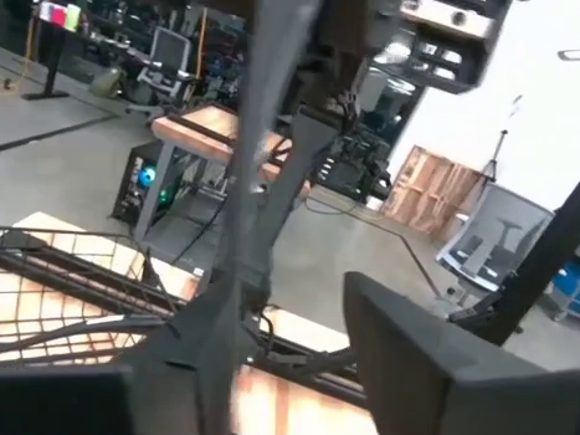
- Could you figure out which of pixel [307, 316] and pixel [291, 341] is farther away?
- pixel [307, 316]
- How far away does pixel [281, 328] sit from the point where this was shot?
- 72.6 centimeters
- How far off is pixel [88, 272] from whoever took this picture?
- 62.1 centimeters
- Which is the closer of the two, pixel [298, 219] or pixel [13, 271]?
- pixel [13, 271]
- Can you tell how far pixel [542, 239] is from the camera?
- 57.1 centimeters
